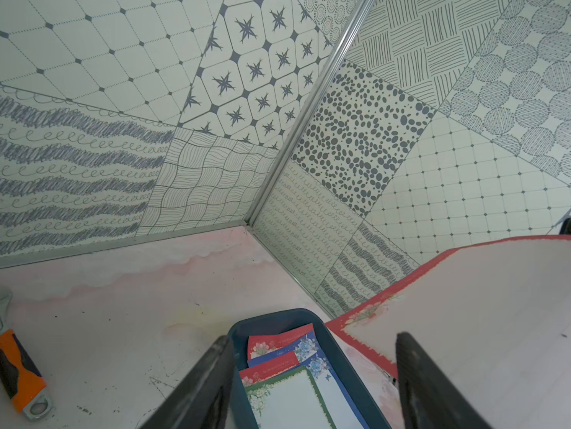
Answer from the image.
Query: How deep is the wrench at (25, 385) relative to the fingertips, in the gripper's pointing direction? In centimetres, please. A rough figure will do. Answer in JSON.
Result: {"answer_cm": 12}
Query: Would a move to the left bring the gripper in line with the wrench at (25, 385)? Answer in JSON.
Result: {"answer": true}
